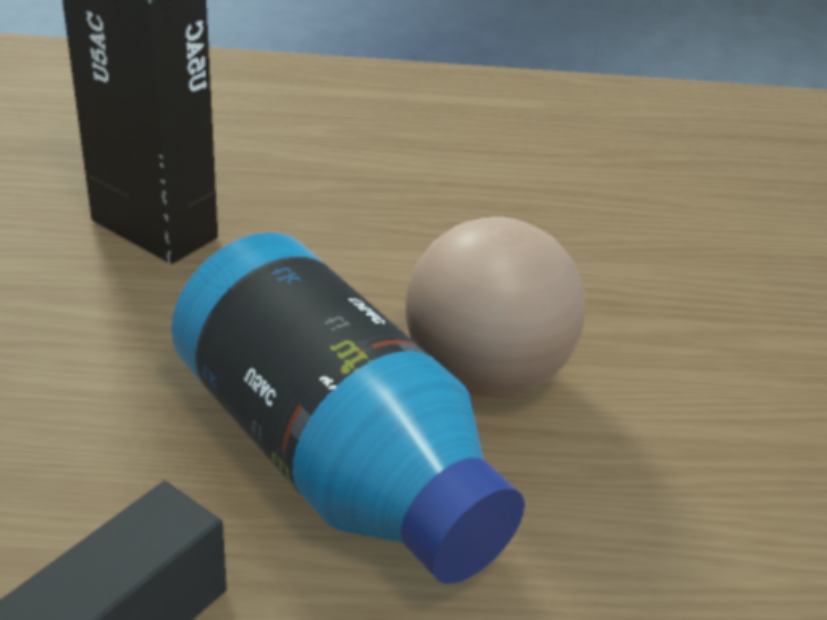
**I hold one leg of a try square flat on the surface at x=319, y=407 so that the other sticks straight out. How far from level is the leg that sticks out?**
45 deg

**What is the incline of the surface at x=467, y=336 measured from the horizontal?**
76 deg

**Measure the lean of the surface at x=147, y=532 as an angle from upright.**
90 deg

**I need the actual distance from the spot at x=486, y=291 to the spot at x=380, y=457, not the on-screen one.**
6.9 centimetres

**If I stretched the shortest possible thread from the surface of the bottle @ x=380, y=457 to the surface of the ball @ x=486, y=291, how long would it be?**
0.9 centimetres

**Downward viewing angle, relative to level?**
37 deg

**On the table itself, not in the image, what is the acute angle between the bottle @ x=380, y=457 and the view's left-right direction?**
52 deg

